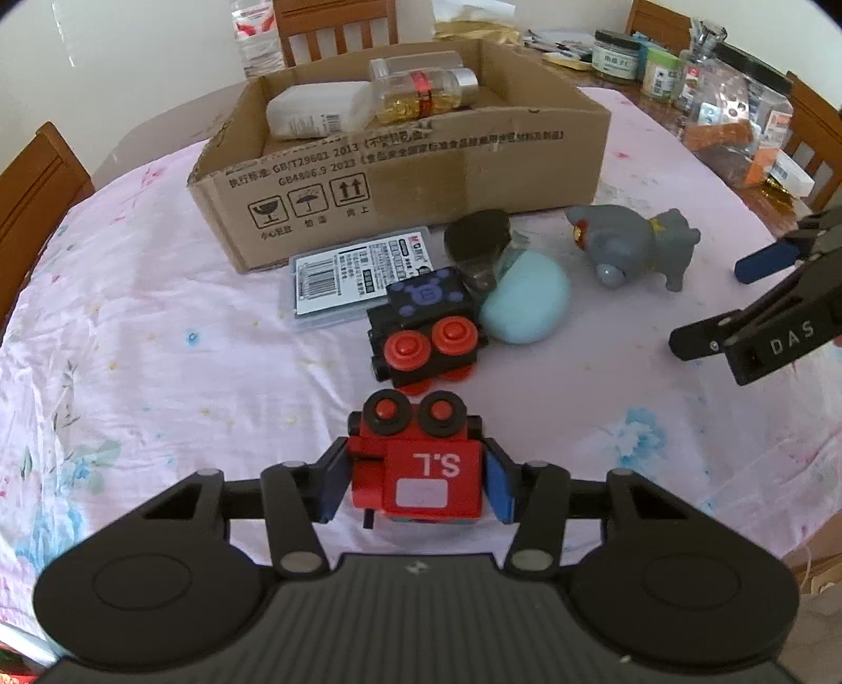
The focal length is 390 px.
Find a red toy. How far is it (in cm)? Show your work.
Pixel: (416, 456)
Edge pixels: (411, 403), (421, 520)
Span in pixels = √((421 − 411)² + (520 − 403)²) = 117 px
True span ≈ 4.2 cm
Distance = focal length × true span / span in pixels = 390 × 4.2 / 117 = 14.0 cm
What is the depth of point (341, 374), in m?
0.19
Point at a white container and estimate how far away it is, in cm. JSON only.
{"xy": [311, 110], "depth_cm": 27.8}
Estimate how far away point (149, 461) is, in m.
0.17
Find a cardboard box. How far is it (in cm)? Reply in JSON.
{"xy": [527, 148], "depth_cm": 19.7}
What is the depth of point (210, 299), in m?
0.23
